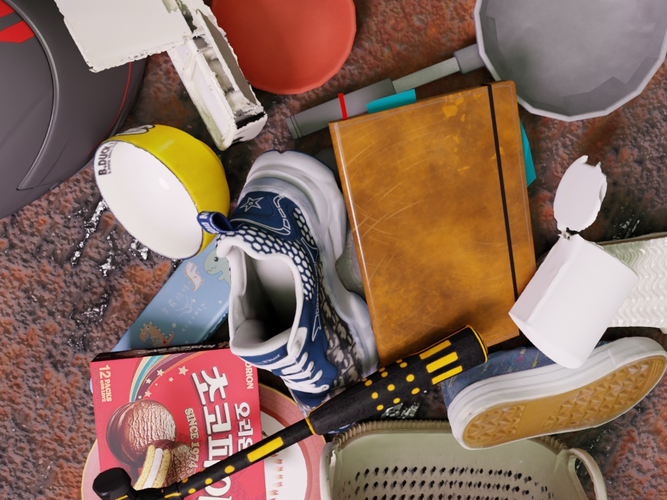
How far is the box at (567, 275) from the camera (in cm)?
56.7
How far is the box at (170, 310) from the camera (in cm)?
60.4
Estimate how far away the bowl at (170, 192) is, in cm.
56.2
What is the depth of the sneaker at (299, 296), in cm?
53.9
